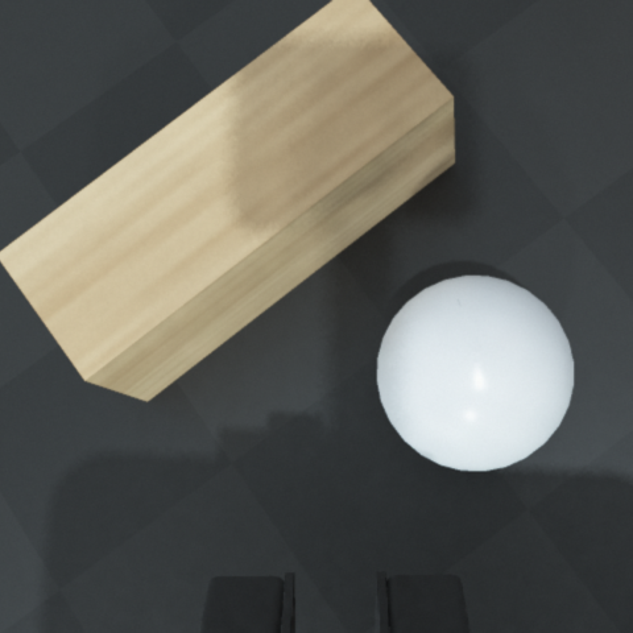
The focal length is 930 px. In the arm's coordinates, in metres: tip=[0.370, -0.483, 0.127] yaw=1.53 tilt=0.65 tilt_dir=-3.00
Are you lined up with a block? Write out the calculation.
Block: pixel (236, 201)
Going straight down, the gripper lands at: (381, 571)
Gap right in the image ≈ -0.026 m
Gap up in the image ≈ 0.073 m
Image right, in the arm's axes = (cos(yaw), sin(yaw)) = (cos(1.53), sin(1.53)) = (0.041, 0.999)
Image up, in the arm's axes = (-sin(yaw), cos(yaw)) = (-0.999, 0.041)
Move = gap right · image right + gap up · image up = -0.026 · (0.041, 0.999) + 0.073 · (-0.999, 0.041) = (-0.074, -0.023) m
New position = tip + move = (0.370, -0.483) + (-0.074, -0.023) = (0.296, -0.506) m
Length of the move = √((-0.074)² + (-0.023)²) = 0.077 m
Lined up (within 0.02 m)? 0.077 ≥ 0.02, so no
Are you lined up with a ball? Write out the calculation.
Ball: pixel (475, 372)
Going straight down, the gripper lands at: (381, 571)
Gap right in the image ≈ 0.020 m
Gap up in the image ≈ 0.038 m
Image right, in the arm's axes = (cos(yaw), sin(yaw)) = (cos(1.53), sin(1.53)) = (0.041, 0.999)
Image up, in the arm's axes = (-sin(yaw), cos(yaw)) = (-0.999, 0.041)
Move = gap right · image right + gap up · image up = 0.020 · (0.041, 0.999) + 0.038 · (-0.999, 0.041) = (-0.037, 0.022) m
New position = tip + move = (0.370, -0.483) + (-0.037, 0.022) = (0.333, -0.461) m
Length of the move = √((-0.037)² + 0.022²) = 0.043 m
Lined up (within 0.02 m)? 0.043 ≥ 0.02, so no
